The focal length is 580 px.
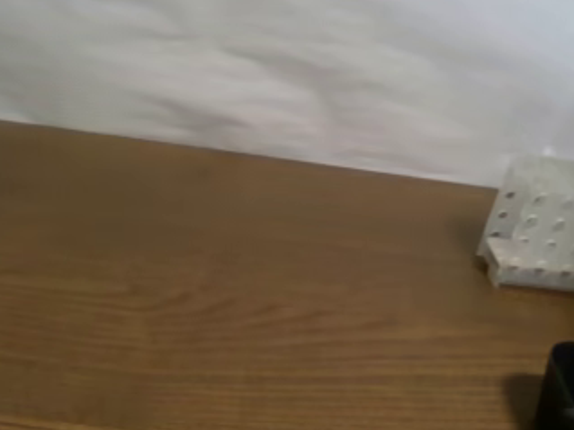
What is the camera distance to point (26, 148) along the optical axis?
57.0 centimetres

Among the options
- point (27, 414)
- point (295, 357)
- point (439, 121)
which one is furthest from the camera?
point (439, 121)

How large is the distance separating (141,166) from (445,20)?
0.327 m

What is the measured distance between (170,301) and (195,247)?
73 mm

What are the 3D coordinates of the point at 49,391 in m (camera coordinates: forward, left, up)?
(0.315, 0.132, -0.098)

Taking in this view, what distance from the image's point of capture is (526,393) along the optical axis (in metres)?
0.376

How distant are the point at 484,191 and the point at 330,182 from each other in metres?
0.174

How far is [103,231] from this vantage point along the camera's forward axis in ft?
1.513

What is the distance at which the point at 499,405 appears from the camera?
1.187 feet

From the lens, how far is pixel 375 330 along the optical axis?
1.335 feet

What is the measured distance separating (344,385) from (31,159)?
37.9 centimetres

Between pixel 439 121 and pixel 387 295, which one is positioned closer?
pixel 387 295

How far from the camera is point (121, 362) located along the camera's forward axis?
34.3 cm

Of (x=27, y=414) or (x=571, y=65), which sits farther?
(x=571, y=65)

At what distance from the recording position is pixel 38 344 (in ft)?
1.127

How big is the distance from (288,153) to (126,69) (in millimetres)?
191

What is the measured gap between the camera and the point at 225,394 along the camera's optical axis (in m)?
0.333

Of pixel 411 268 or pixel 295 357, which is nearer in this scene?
pixel 295 357

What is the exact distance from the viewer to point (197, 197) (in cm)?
53.3

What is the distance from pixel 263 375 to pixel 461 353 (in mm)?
141

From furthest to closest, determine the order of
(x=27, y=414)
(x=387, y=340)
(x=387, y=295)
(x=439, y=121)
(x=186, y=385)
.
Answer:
1. (x=439, y=121)
2. (x=387, y=295)
3. (x=387, y=340)
4. (x=186, y=385)
5. (x=27, y=414)

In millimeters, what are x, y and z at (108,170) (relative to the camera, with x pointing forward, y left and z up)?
(554, 172, 43)

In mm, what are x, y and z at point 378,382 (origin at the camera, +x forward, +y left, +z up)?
(362, -57, -104)
